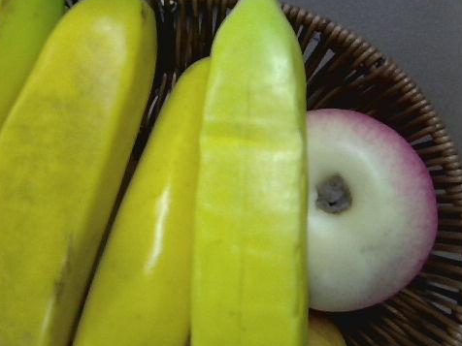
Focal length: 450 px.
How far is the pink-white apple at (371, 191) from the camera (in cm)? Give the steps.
Real size ≈ 6.9 cm
Endpoints: (371, 117), (373, 304)
Size in the image = √((373 - 371)² + (304 - 117)²) = 187 px
Depth = focal length × real size / size in the image = 450 × 6.9 / 187 = 16.6 cm
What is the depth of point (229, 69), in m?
0.13
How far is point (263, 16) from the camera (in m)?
0.14
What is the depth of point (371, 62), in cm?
18.9
